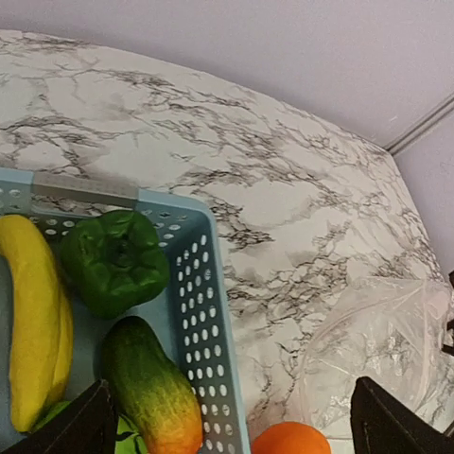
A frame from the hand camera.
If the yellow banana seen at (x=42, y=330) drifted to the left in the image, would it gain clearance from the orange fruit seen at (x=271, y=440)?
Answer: yes
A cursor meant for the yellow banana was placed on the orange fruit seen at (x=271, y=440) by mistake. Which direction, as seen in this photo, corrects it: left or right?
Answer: left
